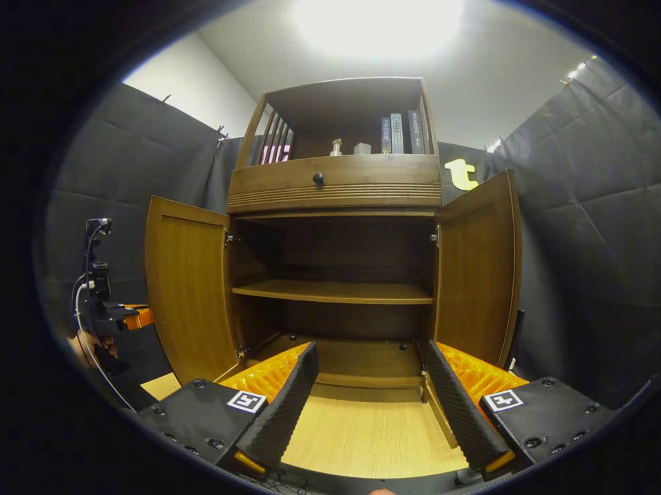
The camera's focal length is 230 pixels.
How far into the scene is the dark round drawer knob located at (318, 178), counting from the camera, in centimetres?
48.9 centimetres
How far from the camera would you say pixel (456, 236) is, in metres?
0.336 metres
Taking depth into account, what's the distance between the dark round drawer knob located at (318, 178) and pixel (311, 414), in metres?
0.683 metres
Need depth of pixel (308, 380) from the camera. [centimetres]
11.7 centimetres
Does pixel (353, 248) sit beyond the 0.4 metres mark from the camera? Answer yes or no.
yes
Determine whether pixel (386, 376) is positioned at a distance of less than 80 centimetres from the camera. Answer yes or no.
yes
